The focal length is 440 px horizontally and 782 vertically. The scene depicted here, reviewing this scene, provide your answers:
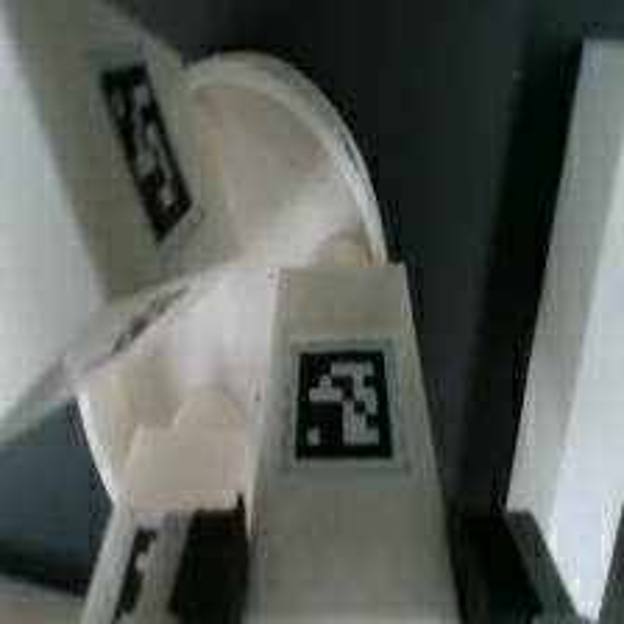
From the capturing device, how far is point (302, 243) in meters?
0.148

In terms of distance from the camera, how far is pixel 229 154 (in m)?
0.140

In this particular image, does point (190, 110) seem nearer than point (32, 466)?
Yes

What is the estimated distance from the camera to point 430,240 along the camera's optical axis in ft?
0.493

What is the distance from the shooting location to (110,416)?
15.3 cm

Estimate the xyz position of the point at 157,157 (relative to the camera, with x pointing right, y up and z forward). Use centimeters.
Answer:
(-3.5, 1.8, 9.7)

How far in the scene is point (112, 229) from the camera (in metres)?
0.075

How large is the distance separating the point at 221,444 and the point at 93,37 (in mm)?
77

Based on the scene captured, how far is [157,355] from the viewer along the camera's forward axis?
15.9 centimetres

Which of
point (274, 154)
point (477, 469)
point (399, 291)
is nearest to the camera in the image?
point (399, 291)

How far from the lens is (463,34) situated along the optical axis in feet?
0.451

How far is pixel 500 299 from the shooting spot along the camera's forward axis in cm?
15.2

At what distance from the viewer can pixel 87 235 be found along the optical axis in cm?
6.9

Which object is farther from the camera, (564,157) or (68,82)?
(564,157)

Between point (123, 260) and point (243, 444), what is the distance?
0.231 ft

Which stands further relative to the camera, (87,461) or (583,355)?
(87,461)

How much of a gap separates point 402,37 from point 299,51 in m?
0.033

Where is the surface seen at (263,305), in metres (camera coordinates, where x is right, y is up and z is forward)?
(-0.019, 0.000, 0.154)

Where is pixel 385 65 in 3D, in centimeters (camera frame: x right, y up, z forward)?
(2.2, 4.3, 14.1)

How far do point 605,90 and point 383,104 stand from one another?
6.1cm

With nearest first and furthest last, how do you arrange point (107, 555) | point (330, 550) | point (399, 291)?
point (330, 550)
point (399, 291)
point (107, 555)

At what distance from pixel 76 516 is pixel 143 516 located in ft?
0.255
